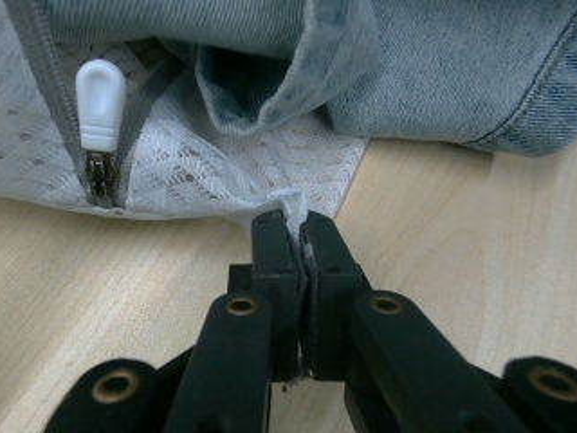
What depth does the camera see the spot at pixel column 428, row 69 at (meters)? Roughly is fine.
~0.12m
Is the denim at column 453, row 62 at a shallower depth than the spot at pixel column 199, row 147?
no
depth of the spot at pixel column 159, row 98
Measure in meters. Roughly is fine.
~0.10m
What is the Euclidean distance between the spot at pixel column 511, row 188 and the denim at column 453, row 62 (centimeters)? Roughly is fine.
~4cm
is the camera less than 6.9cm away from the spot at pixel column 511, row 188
no
